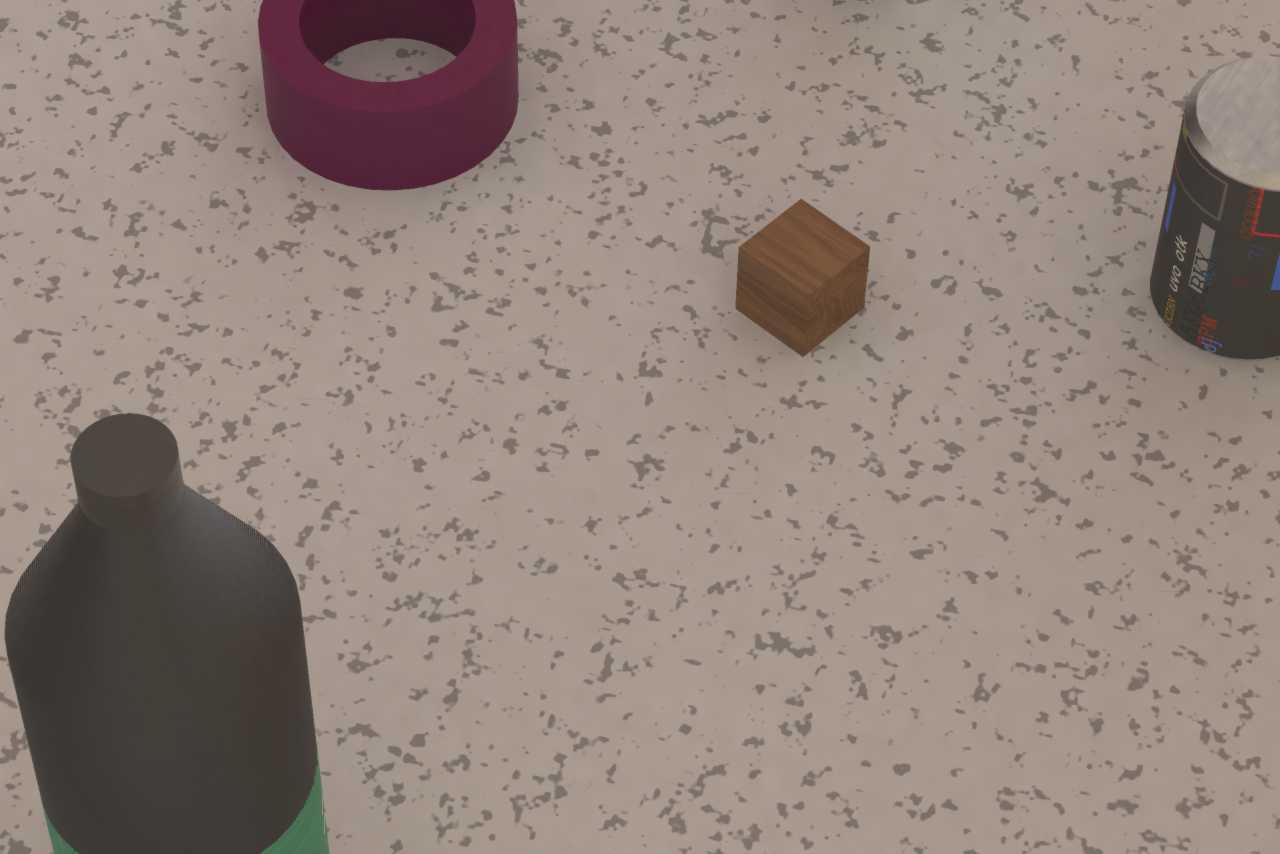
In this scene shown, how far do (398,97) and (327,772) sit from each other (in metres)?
0.31

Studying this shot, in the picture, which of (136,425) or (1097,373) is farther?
(1097,373)

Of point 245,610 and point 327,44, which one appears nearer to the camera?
point 245,610

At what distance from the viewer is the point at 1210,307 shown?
1.33 m

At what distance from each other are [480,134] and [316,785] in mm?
438

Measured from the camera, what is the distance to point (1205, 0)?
4.870 feet

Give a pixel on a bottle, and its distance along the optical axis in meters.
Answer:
[163,666], 0.937 meters

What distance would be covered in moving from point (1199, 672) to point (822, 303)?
0.712ft

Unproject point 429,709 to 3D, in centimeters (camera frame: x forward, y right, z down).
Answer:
(123.4, -8.0, 10.7)

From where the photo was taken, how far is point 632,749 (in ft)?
4.01

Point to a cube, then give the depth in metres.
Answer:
(802, 277), 1.323 metres

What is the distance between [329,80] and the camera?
1.38 meters

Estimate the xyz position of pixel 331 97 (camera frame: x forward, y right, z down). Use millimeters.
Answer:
(1371, -130, -138)

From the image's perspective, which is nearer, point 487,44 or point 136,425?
point 136,425

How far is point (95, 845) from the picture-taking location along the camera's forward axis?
1.00 m

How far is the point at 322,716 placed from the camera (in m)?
1.23

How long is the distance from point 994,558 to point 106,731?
0.45 metres

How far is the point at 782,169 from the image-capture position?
4.639 ft

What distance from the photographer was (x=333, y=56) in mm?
1454
